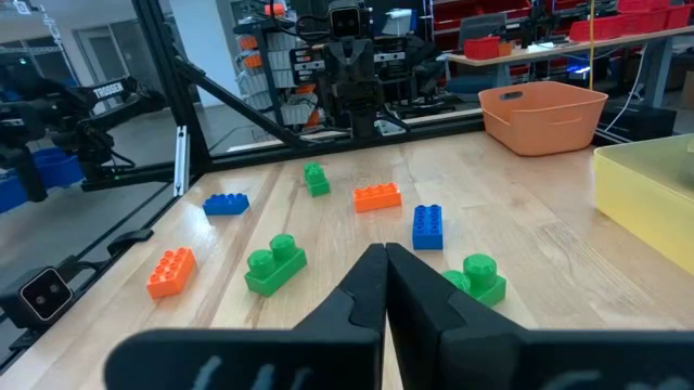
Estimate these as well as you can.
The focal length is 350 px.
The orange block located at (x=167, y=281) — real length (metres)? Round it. 0.06
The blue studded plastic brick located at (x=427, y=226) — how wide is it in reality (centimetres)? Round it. 3
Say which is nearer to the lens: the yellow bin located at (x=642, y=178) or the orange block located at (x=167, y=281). yellow bin
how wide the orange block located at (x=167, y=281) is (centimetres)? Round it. 4
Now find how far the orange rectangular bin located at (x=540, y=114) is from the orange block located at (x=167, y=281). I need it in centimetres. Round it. 54
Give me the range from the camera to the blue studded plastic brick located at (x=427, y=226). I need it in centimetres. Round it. 39
